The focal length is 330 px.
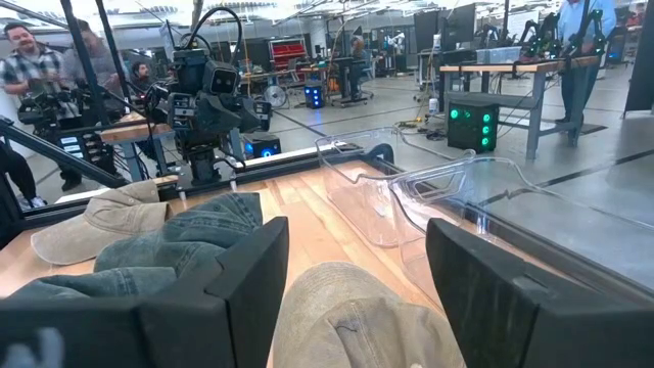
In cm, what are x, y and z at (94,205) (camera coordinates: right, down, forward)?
(-39.0, 3.9, 55.3)

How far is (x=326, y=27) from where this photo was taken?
182.03 inches

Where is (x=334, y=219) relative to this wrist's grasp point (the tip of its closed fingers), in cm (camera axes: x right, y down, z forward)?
(0.2, 4.0, 43.1)

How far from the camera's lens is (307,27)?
4.595 meters

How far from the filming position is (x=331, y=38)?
4.683m

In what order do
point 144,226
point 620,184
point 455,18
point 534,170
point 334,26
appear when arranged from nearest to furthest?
point 144,226 → point 620,184 → point 534,170 → point 455,18 → point 334,26

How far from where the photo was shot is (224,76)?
0.571m

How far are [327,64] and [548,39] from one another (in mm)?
2747

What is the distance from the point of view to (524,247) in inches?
15.56

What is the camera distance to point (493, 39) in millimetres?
3060

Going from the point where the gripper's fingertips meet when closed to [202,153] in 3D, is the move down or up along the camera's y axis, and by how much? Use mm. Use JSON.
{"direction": "up", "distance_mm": 80}

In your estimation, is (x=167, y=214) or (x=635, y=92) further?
(x=635, y=92)

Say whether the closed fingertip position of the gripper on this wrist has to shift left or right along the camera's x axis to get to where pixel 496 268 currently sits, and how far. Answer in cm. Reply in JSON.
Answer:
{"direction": "right", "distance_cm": 2.6}

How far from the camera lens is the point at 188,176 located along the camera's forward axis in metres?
0.736

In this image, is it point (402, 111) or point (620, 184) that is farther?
point (402, 111)

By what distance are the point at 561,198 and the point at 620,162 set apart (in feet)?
3.266

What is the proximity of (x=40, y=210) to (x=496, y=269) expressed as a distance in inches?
33.57

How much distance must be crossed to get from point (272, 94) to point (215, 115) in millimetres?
4438

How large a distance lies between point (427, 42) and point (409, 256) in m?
3.498

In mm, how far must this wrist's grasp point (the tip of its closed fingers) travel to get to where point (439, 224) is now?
26

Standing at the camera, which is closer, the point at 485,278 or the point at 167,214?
the point at 485,278

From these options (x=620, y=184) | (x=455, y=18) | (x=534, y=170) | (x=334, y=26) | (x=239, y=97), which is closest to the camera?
(x=239, y=97)

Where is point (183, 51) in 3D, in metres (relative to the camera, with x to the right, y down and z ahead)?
(-0.246, -0.225, 0.568)

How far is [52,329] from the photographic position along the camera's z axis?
3.6 cm

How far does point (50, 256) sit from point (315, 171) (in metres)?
0.500

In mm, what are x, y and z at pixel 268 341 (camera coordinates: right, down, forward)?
(-15, 40, 84)

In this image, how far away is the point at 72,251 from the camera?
51.2cm
